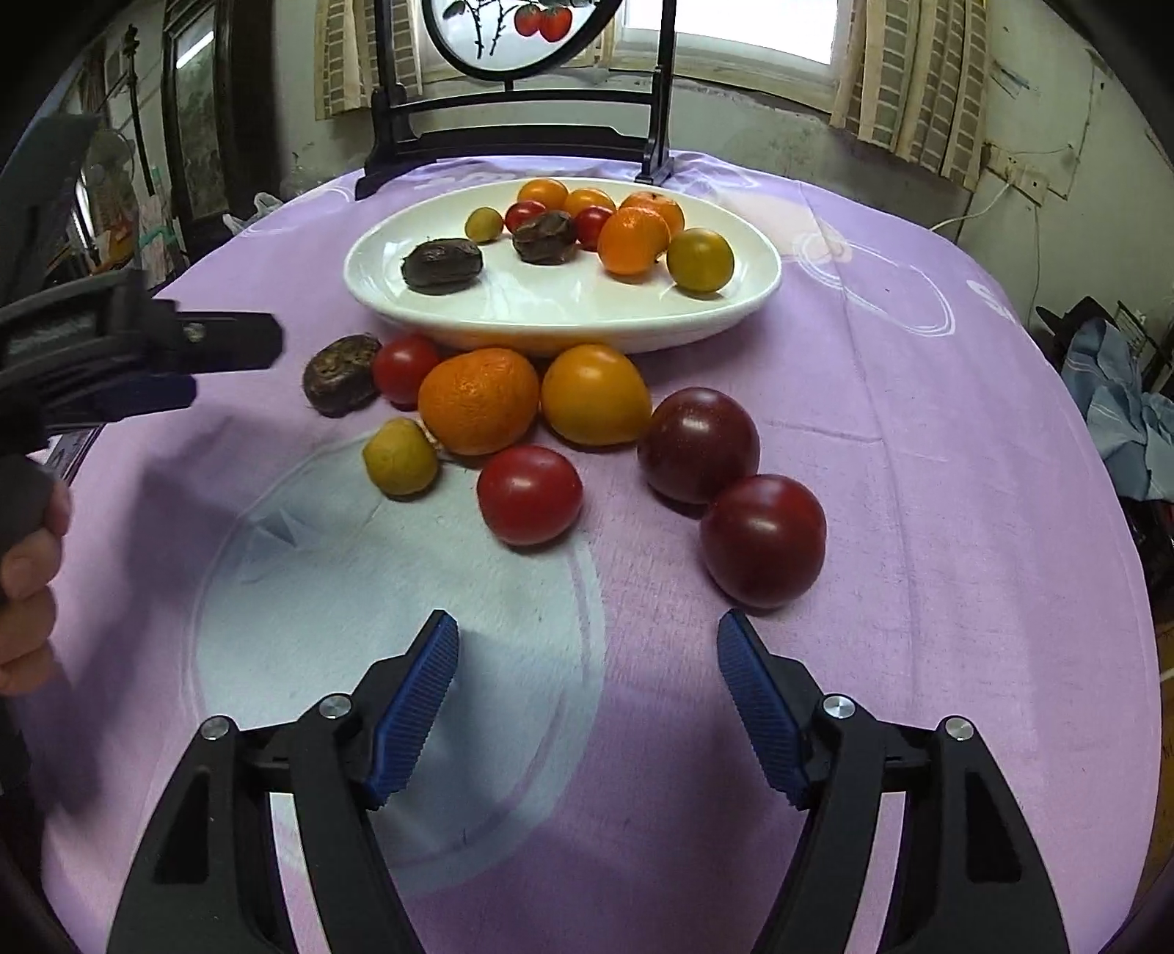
The red tomato at pixel [527, 492] is roughly 31 millimeters across.
For the purple cloth at pixel [955, 452] versus the red tomato at pixel [527, 492], the deeper object is the purple cloth.
Relative to the camera, the orange tomato at pixel [633, 236] sits at a depth of 213 millimeters.
